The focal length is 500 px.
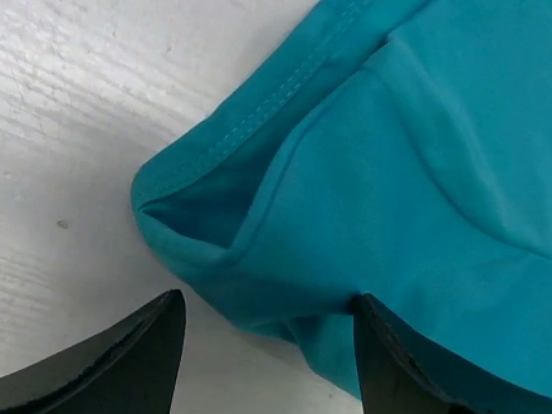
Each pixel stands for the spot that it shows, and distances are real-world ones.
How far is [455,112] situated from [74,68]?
12.5 cm

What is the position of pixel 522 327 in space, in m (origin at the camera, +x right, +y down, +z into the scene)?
(0.104, 0.051, 0.203)

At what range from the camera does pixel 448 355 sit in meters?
0.092

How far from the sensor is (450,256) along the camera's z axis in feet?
0.613

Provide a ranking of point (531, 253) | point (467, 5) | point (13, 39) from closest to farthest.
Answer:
point (13, 39)
point (467, 5)
point (531, 253)

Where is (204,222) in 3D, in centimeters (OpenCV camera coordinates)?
(-2.3, 0.5, 15.7)

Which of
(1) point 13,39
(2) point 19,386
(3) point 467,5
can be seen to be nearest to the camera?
(2) point 19,386

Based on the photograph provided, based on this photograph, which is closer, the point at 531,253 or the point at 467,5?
the point at 467,5

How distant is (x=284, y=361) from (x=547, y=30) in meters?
0.159

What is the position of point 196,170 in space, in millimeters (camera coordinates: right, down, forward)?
(-24, -11, 154)

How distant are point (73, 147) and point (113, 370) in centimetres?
8.1

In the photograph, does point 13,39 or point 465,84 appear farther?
point 465,84

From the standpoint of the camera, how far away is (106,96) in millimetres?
149

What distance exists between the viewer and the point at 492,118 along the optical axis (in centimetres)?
18.7

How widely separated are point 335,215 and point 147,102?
68mm

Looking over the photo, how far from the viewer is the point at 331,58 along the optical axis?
0.166 m

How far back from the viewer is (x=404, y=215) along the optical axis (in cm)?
17.7

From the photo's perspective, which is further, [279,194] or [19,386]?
[279,194]

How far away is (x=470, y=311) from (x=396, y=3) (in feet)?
0.385

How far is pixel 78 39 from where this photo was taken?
145mm

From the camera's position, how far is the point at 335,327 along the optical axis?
0.167 m

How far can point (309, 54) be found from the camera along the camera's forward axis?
0.536 ft

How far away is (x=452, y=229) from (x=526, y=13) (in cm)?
8.5
